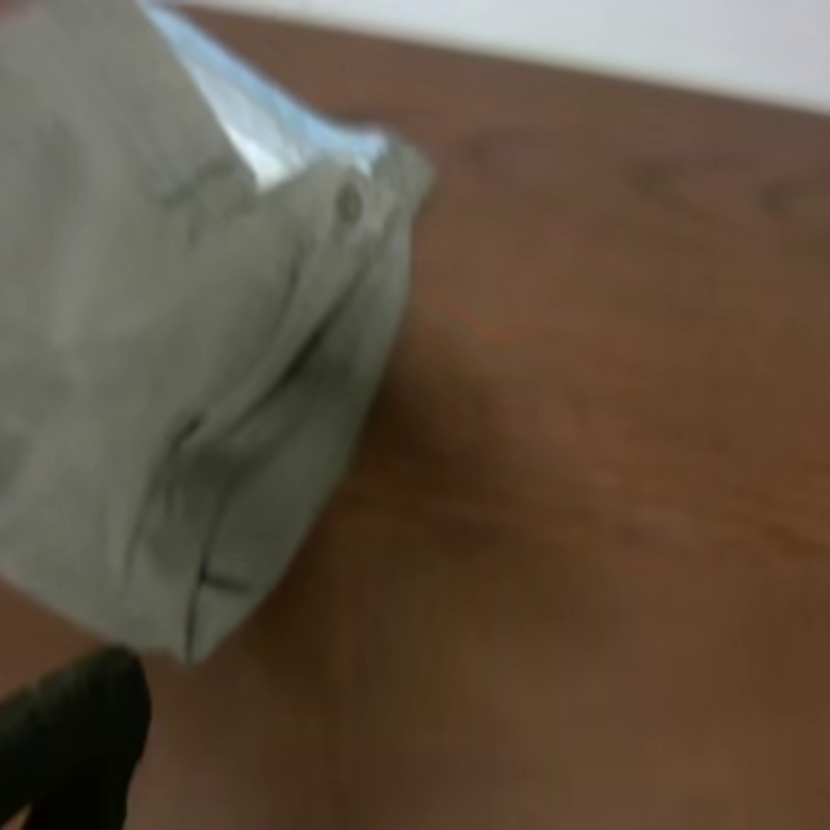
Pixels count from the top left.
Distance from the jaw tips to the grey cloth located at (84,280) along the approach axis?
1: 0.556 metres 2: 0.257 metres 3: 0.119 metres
2
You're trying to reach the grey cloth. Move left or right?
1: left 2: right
1
